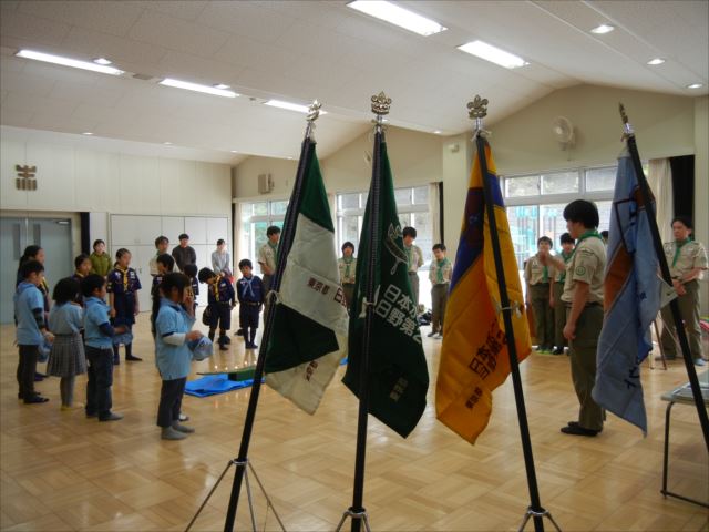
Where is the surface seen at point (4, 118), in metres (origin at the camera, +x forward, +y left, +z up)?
(8.99, 5.31, 2.25)

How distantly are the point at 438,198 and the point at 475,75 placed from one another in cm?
314

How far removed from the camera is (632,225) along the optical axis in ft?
8.00

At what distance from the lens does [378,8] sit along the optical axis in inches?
245

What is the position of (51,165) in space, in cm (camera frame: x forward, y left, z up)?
(1209, 619, 205)

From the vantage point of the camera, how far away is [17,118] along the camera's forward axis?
29.7 ft

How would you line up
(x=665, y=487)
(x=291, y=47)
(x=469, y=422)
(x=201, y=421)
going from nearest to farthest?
1. (x=469, y=422)
2. (x=665, y=487)
3. (x=201, y=421)
4. (x=291, y=47)

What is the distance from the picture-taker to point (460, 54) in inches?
304

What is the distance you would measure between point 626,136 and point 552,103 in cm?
790

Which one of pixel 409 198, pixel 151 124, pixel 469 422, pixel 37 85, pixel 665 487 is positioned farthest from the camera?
pixel 409 198

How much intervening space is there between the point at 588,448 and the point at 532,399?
1.28 metres

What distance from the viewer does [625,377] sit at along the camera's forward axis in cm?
247

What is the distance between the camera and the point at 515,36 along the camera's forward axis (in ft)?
22.0

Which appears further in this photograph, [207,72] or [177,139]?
[177,139]

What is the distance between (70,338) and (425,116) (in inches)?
258

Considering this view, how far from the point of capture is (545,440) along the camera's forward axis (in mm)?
4047

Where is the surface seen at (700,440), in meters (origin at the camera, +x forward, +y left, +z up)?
(3.96, -2.31, -1.17)

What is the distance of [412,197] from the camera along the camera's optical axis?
12.1m

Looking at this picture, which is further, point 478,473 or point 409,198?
point 409,198

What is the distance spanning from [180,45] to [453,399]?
553cm

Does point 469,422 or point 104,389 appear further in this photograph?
point 104,389

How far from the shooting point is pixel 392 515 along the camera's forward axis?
2.94 metres

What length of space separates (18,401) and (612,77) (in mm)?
8078
